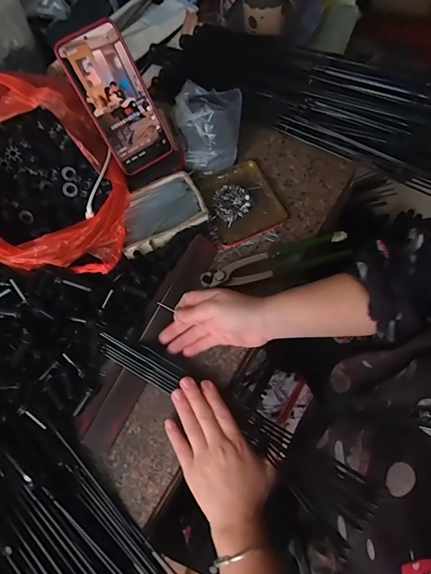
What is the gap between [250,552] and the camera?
1.166 ft

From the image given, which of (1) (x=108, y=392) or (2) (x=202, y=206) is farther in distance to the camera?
(2) (x=202, y=206)

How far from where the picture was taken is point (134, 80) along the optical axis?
0.463m

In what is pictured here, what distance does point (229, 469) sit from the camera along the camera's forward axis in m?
0.398

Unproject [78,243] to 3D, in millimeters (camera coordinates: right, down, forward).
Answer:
(-171, -54, 469)

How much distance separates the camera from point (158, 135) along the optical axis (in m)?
0.500

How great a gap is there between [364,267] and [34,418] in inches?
15.72

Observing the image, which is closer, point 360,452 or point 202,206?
point 360,452

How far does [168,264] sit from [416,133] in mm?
366

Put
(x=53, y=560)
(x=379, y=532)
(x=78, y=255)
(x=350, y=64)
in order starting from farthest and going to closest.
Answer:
(x=350, y=64)
(x=78, y=255)
(x=53, y=560)
(x=379, y=532)

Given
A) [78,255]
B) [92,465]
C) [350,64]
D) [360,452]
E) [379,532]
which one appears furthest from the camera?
[350,64]

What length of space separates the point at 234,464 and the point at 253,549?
76 mm

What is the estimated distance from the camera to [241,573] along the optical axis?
34.3 centimetres

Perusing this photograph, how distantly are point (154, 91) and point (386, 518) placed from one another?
66.1 centimetres

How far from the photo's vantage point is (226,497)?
1.264ft

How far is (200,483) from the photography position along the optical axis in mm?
400

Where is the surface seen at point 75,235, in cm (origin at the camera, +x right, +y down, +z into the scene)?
(-17.3, -6.4, 46.6)

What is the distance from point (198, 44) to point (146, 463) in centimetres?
59.2

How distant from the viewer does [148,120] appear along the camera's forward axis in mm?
488

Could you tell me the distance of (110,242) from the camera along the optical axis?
50.0cm

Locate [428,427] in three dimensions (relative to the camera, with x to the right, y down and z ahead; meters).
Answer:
(0.155, 0.102, 0.274)

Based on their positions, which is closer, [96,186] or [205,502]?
[205,502]

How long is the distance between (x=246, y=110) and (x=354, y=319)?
377mm
